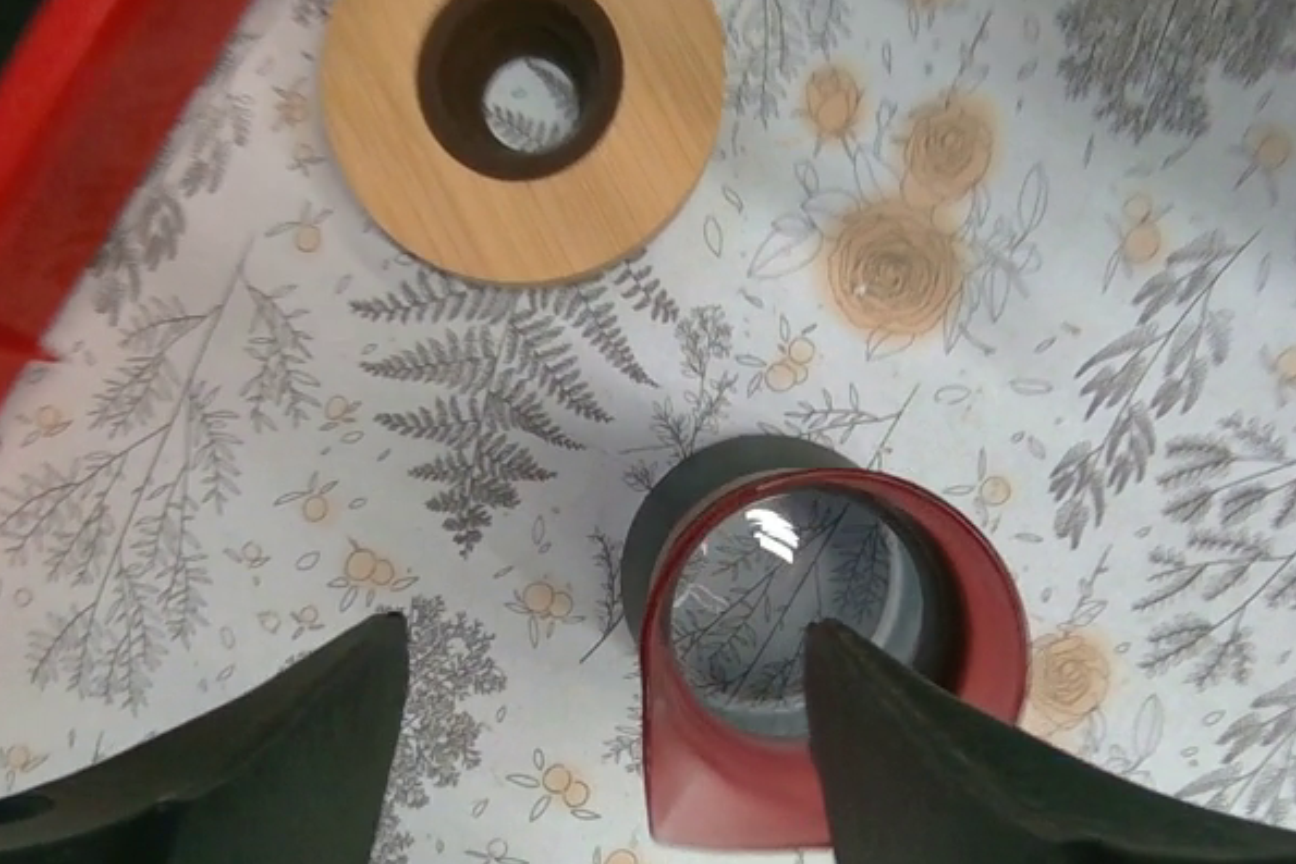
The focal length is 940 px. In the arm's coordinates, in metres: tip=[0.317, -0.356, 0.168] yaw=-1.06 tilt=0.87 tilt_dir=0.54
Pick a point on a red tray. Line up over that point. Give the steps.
Red tray: pixel (105, 68)
Spot straight below the gripper: (628, 572)
Gap right in the image: about -0.132 m
Gap up in the image: about 0.132 m
Image right, in the arm's axes = (cos(yaw), sin(yaw)) = (cos(-1.06), sin(-1.06)) = (0.489, -0.872)
Image up, in the arm's axes = (-sin(yaw), cos(yaw)) = (0.872, 0.489)
Move = gap right * image right + gap up * image up = -0.132 * (0.489, -0.872) + 0.132 * (0.872, 0.489) = (0.051, 0.180) m
Goal = tip + move = (0.317, -0.356) + (0.051, 0.180) = (0.368, -0.176) m
Distance to move = sqrt(0.051^2 + 0.180^2) = 0.187 m
Lined up before the move (within 0.02 m)? 0.187 >= 0.02, so no
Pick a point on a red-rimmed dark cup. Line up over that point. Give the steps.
Red-rimmed dark cup: pixel (780, 540)
Spot straight below the gripper: (628, 572)
Gap right in the image: about 0.049 m
Gap up in the image: about 0.009 m
Image right, in the arm's axes = (cos(yaw), sin(yaw)) = (cos(-1.06), sin(-1.06)) = (0.489, -0.872)
Image up, in the arm's axes = (-sin(yaw), cos(yaw)) = (0.872, 0.489)
Move = gap right * image right + gap up * image up = 0.049 * (0.489, -0.872) + 0.009 * (0.872, 0.489) = (0.032, -0.038) m
Goal = tip + move = (0.317, -0.356) + (0.032, -0.038) = (0.349, -0.394) m
Distance to move = sqrt(0.032^2 + (-0.038)^2) = 0.050 m
Lined up before the move (within 0.02 m)? 0.050 >= 0.02, so no
